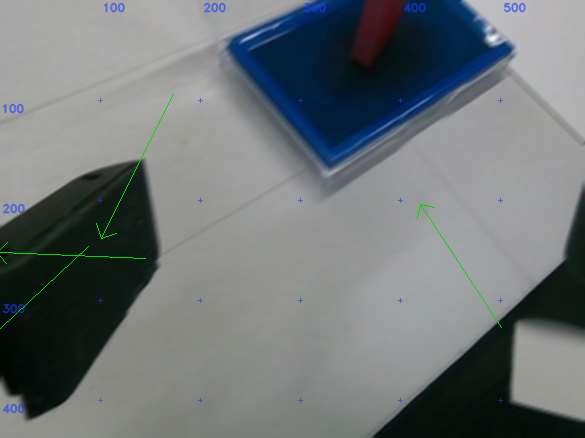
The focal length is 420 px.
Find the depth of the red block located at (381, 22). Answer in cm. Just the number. 18.0
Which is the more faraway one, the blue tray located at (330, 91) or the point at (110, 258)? blue tray located at (330, 91)
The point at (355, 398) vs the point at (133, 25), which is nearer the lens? point at (355, 398)
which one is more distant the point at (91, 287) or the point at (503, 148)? point at (503, 148)
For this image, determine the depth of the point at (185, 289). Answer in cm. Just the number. 17.3
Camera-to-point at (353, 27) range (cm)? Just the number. 21.6
